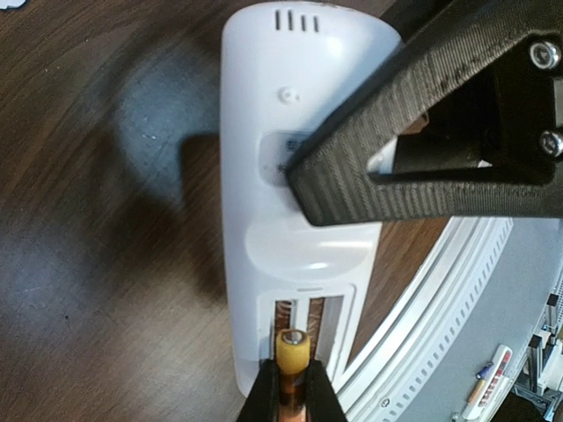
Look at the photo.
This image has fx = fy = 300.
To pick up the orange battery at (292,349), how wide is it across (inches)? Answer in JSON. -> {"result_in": 0.4}
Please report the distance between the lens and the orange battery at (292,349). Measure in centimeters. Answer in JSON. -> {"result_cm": 8.2}
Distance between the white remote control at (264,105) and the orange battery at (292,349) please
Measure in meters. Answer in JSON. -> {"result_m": 0.067}
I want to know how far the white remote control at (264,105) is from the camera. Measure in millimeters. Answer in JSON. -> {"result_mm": 55}
